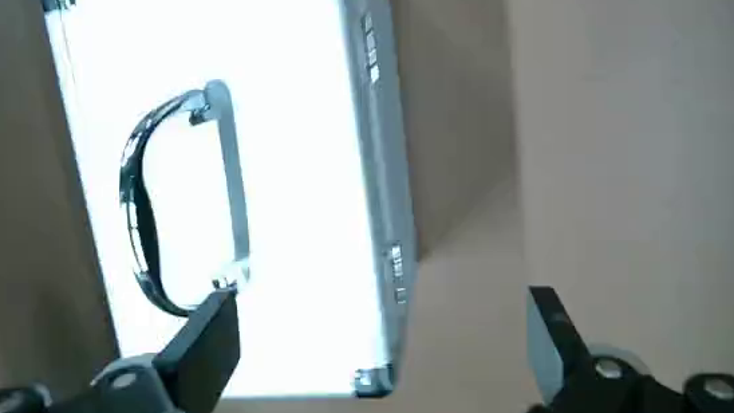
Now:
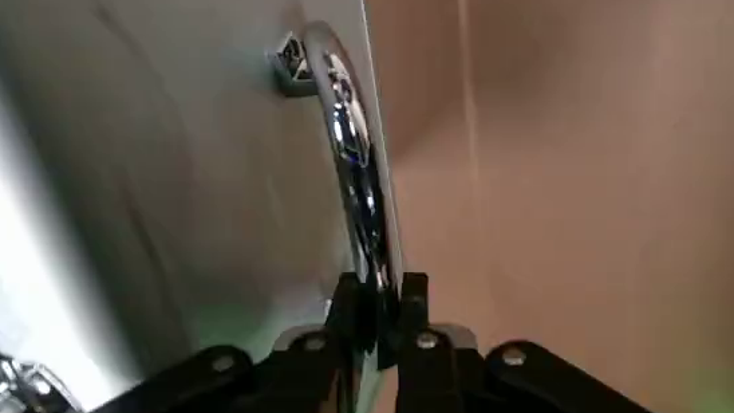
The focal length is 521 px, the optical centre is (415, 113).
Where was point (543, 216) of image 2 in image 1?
[582, 301]
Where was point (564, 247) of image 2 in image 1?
[605, 335]
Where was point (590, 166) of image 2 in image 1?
[623, 248]
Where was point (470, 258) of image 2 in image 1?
[512, 350]
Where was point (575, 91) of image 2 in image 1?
[604, 175]
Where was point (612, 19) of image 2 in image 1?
[631, 109]
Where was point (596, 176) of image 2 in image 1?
[630, 257]
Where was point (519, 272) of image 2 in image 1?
hidden
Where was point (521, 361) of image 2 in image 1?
on the gripper
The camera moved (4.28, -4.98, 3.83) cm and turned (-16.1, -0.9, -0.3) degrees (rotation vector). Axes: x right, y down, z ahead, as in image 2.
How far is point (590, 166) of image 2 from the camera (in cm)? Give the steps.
Match in image 1: (623, 248)
Lens distortion: small
Without the rotation = (623, 248) rotated by (16.1, 0.9, 0.3) degrees = (625, 100)
Parallax in y = 100 - 166 = -66 px
Pixels from centre = 100 - 113 = -13 px
Depth = (focal length · move down - pixels from centre · move ahead) / parallax = (521 · (-4.98) - (-13) · 3.83) / (-66) = (-2594.58 - (-49.79)) / (-66) = -2544.79 / (-66) = 38.6 cm
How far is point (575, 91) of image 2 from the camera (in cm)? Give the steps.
Match in image 1: (604, 175)
Lens distortion: small
Without the rotation = (604, 175) rotated by (16.1, 0.9, 0.3) degrees = (615, 29)
Parallax in y = 29 - 91 = -62 px
Pixels from centre = 29 - 113 = -84 px
Depth = (focal length · move down - pixels from centre · move ahead) / parallax = (521 · (-4.98) - (-84) · 3.83) / (-62) = (-2594.58 - (-321.72)) / (-62) = -2272.86 / (-62) = 36.7 cm
